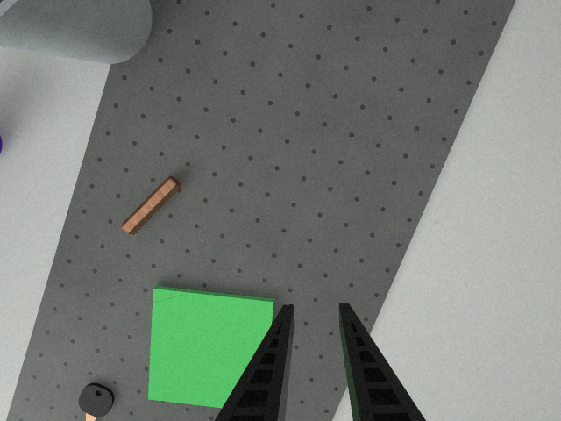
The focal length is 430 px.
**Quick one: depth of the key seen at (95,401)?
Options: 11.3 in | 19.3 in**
11.3 in

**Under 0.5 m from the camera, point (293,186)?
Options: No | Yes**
Yes

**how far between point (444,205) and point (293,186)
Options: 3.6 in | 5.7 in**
3.6 in

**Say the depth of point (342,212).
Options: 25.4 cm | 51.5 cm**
25.4 cm

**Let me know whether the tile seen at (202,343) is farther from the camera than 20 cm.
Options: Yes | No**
Yes

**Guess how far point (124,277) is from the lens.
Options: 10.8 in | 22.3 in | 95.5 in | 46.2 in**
10.8 in

